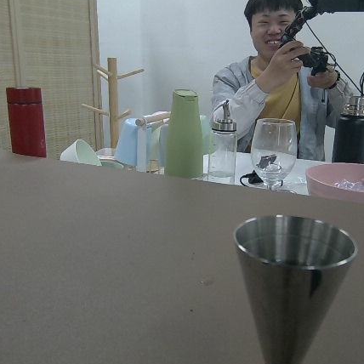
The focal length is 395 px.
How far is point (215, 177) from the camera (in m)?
0.85
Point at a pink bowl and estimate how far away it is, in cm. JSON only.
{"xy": [363, 182], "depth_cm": 77.6}
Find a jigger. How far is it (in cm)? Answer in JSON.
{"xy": [294, 288], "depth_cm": 13.6}
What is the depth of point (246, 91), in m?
1.20
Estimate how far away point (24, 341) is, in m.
0.26
